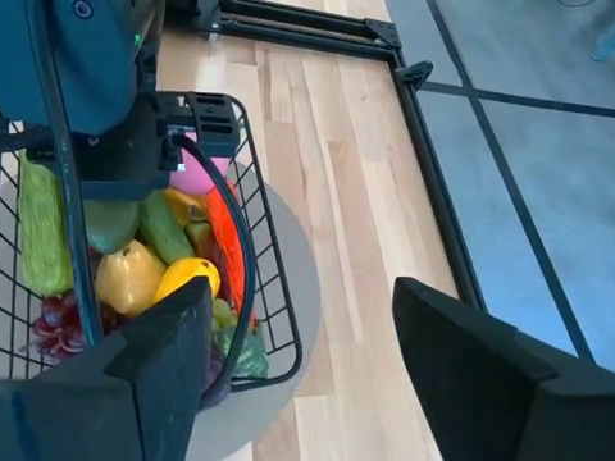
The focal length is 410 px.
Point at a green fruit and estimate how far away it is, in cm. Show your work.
Pixel: (162, 232)
Edge pixels: (143, 239), (177, 221)
Apparent size = √((177 − 143)² + (239 − 221)²) = 38 px
Actual size ≈ 3.6 cm
Distance = focal length × actual size / apparent size = 410 × 3.6 / 38 = 38.8 cm
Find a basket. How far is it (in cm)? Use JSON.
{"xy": [10, 360], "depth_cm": 37.2}
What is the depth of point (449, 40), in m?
2.502
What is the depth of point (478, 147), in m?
2.083
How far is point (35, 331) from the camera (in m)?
0.332
